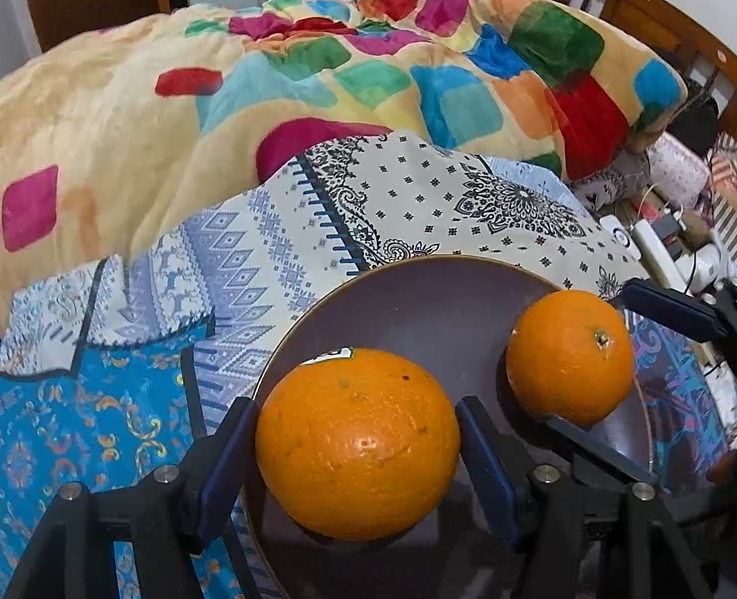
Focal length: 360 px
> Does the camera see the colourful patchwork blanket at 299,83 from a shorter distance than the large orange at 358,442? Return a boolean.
false
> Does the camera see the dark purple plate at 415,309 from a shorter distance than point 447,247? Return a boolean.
true
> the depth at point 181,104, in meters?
0.299 meters or so.
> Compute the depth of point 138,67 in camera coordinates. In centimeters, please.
Approximately 33.9 centimeters.
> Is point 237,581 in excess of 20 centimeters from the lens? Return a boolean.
false
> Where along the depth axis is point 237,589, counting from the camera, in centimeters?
10.7 centimeters from the camera.
